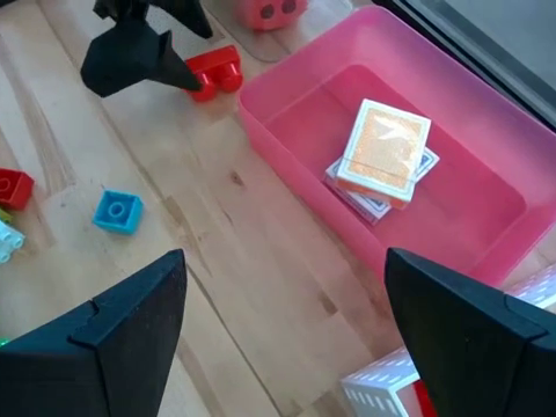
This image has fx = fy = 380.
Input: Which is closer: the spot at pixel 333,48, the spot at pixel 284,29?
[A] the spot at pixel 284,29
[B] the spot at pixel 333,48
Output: B
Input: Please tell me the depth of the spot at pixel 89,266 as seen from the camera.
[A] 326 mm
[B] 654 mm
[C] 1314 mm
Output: A
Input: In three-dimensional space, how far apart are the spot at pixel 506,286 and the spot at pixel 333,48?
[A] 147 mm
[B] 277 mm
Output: B
